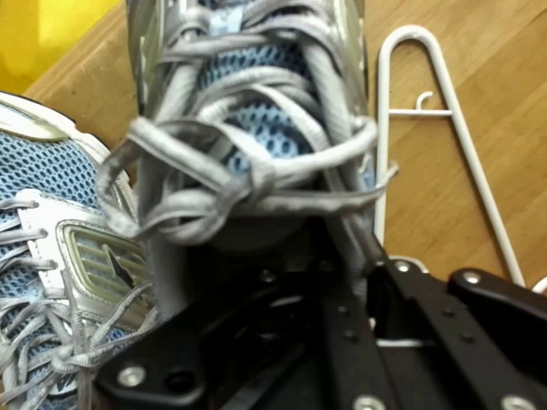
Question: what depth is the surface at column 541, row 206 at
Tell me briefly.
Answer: The camera sees the surface at column 541, row 206 at a depth of 333 millimetres.

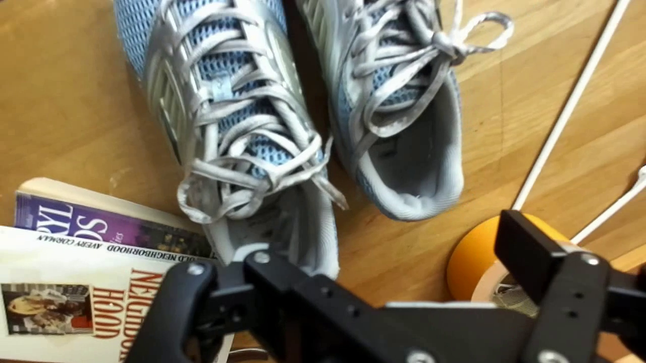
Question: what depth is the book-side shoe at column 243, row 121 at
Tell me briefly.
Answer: The camera sees the book-side shoe at column 243, row 121 at a depth of 173 millimetres.

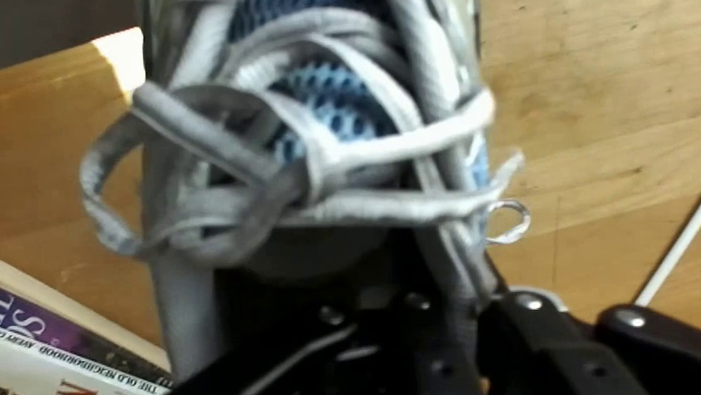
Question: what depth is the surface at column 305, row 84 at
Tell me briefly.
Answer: The camera sees the surface at column 305, row 84 at a depth of 108 millimetres.

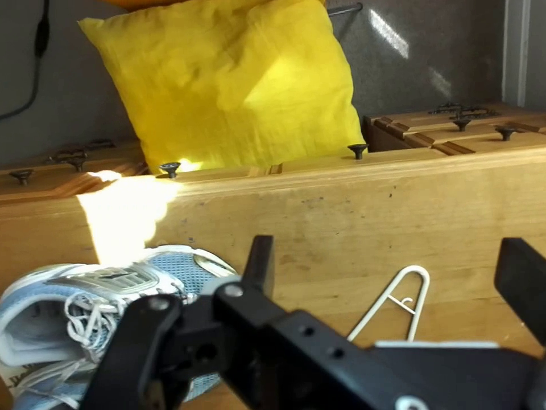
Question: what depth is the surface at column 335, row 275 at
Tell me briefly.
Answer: The camera sees the surface at column 335, row 275 at a depth of 542 millimetres.

